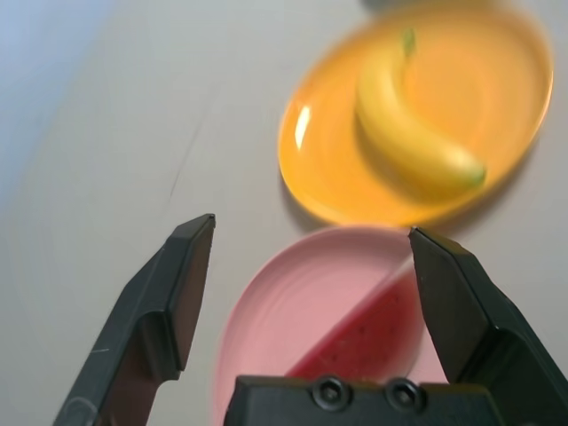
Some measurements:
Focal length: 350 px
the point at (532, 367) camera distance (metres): 0.071
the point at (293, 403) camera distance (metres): 0.058
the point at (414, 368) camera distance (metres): 0.192
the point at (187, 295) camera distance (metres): 0.093
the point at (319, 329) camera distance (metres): 0.227
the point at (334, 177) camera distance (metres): 0.262
